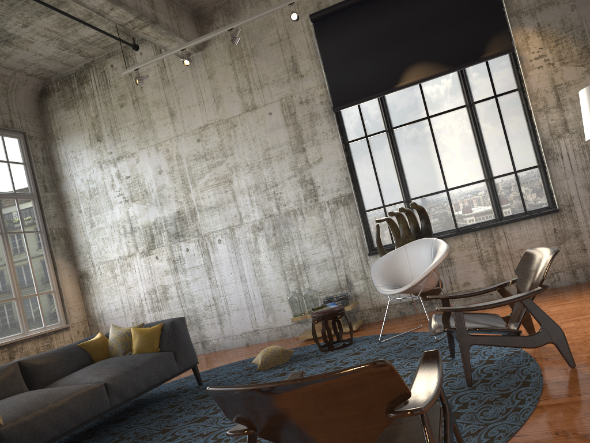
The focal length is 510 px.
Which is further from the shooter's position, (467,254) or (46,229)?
(46,229)

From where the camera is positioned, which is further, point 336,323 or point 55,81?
point 55,81

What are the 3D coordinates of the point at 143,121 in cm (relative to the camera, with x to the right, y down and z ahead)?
(-251, -192, 846)

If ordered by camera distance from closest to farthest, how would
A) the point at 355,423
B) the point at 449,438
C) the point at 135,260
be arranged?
the point at 355,423, the point at 449,438, the point at 135,260

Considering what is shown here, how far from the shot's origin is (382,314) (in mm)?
7290

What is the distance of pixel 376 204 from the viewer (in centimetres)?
735

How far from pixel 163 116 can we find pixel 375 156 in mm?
3539

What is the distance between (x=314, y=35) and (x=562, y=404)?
6123 millimetres

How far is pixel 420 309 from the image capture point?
23.3 feet

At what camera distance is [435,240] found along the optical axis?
573 centimetres

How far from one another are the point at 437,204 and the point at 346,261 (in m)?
1.50

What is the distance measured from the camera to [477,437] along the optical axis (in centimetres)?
276

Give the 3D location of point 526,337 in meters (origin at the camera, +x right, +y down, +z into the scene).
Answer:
(1.60, 0.69, 3.54)

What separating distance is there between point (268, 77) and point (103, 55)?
3.07 meters

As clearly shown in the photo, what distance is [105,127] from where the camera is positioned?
8712 mm

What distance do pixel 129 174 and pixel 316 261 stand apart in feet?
11.7

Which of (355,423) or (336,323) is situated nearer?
(355,423)

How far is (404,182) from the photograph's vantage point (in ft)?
23.6

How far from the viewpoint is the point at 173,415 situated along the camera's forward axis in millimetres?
4802

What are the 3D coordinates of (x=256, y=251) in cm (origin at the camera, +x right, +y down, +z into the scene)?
(-59, 20, 789)

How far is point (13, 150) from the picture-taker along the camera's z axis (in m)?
8.52

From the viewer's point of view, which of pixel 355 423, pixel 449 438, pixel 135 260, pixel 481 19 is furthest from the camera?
pixel 135 260

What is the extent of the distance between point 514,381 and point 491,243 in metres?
3.59
